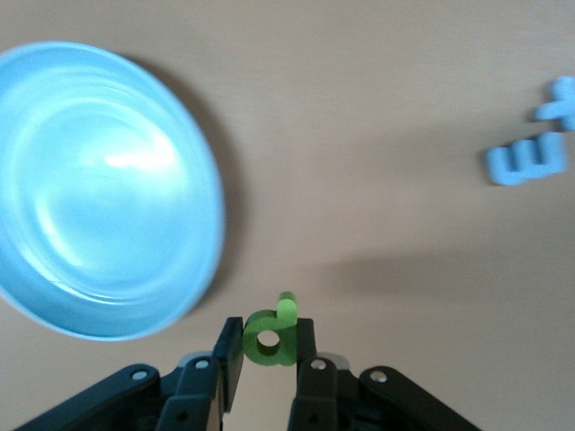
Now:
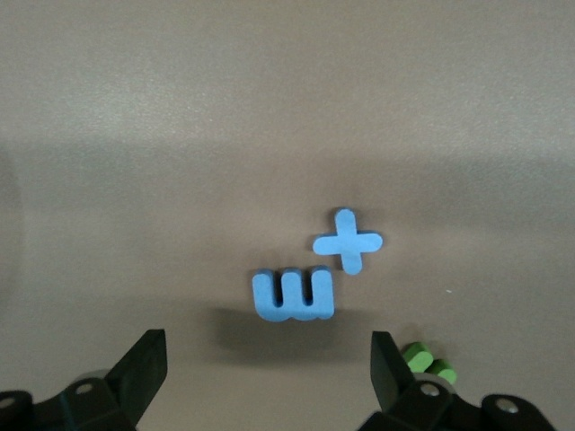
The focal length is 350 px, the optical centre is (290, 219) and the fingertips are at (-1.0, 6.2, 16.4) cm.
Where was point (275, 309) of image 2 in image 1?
[514, 174]
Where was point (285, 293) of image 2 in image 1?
[521, 159]
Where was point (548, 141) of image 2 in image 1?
out of view
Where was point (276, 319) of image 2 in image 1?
[514, 182]
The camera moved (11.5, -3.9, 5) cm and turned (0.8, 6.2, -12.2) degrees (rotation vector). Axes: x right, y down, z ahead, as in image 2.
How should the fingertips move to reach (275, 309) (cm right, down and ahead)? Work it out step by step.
In image 1: (514, 174)
Lens distortion: small
Without the rotation = (514, 174) rotated by (-0.8, -6.2, 12.2) degrees = (468, 223)
Shift in x = 468 - 275 = 193 px
Pixels from centre = 468 - 290 = 178 px
Depth = (focal length * move right - pixels from centre * move ahead) / shift = (350 * 11.5 - 178 * 5) / 193 = (4025 - 890) / 193 = 3135 / 193 = 16.2 cm
Right of the camera = (x - centre x) * depth / focal length = (275 - 290) * 16.2 / 350 = -0.7 cm
Down from the camera = (y - centre y) * depth / focal length = (309 - 219) * 16.2 / 350 = 4.2 cm
Offset = (right, down, depth) - fingertips = (-0.7, 4.2, 16.2) - (-1.0, 6.2, 16.4) = (0.3, -2.0, -0.2) cm
Is that point where the fingertips would close? no
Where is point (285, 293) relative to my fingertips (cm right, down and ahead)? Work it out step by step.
In image 1: (521, 159)
Lens distortion: small
Without the rotation = (521, 159) rotated by (-0.8, -6.2, 12.2) degrees = (476, 211)
Shift in x = 476 - 285 = 191 px
Pixels from centre = 476 - 290 = 186 px
Depth = (focal length * move right - pixels from centre * move ahead) / shift = (350 * 11.5 - 186 * 5) / 191 = (4025 - 930) / 191 = 3095 / 191 = 16.2 cm
Right of the camera = (x - centre x) * depth / focal length = (285 - 290) * 16.2 / 350 = -0.2 cm
Down from the camera = (y - centre y) * depth / focal length = (293 - 219) * 16.2 / 350 = 3.4 cm
Offset = (right, down, depth) - fingertips = (-0.2, 3.4, 16.2) - (-1.0, 6.2, 16.4) = (0.8, -2.8, -0.2) cm
Is that point where the fingertips would close? no
